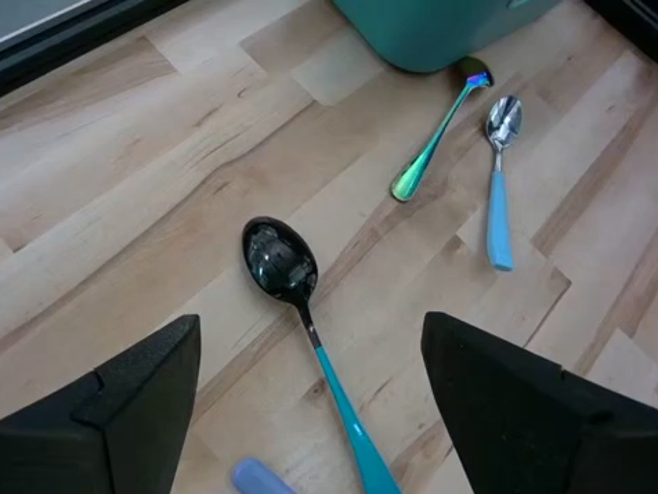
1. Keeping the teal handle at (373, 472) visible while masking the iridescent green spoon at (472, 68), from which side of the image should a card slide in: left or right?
Right.
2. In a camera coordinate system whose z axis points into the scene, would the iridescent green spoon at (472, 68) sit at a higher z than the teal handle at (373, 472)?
Yes.
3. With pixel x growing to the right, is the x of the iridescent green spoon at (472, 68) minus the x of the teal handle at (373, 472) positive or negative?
Positive.
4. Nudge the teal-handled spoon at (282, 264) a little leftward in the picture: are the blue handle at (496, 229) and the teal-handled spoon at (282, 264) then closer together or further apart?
Further apart.
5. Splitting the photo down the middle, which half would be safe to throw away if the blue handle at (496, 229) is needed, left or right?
Left.
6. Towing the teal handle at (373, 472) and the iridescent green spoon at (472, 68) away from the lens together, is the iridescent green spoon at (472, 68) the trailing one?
No.
